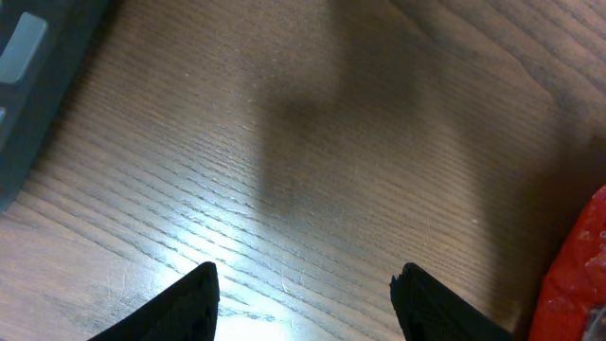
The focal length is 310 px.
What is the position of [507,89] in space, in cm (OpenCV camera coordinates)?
(12.0, -4.8, 18.0)

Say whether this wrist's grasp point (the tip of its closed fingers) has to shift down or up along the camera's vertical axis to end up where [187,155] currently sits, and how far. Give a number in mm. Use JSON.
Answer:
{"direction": "up", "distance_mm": 42}

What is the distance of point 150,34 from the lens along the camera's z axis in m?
0.16

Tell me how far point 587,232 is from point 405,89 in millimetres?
129

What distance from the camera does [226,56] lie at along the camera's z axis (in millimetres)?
166

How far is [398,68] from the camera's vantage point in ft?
0.57

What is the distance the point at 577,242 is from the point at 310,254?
0.15 metres

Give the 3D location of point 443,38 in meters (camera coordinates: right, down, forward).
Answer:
(0.079, -0.076, 0.174)

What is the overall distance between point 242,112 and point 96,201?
0.09 metres

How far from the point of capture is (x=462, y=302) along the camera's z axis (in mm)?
68

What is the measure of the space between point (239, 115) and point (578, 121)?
203mm

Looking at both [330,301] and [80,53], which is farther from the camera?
[330,301]

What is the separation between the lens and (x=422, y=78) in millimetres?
175

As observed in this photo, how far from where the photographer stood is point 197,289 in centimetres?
7.9

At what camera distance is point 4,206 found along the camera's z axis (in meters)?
0.16

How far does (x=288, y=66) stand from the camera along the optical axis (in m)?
0.17

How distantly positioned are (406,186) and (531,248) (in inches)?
3.59

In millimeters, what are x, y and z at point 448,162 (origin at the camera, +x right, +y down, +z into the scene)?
(85, -5, 181)

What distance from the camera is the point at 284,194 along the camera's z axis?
175 millimetres

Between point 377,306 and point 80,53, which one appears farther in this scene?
point 377,306

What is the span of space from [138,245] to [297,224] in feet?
0.29

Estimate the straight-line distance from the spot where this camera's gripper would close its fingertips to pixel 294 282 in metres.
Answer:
0.09

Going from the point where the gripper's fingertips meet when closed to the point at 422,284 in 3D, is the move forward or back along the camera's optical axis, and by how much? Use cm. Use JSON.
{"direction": "back", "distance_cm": 1.9}

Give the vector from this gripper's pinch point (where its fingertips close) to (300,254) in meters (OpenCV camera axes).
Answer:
(-0.002, 0.015, 0.083)
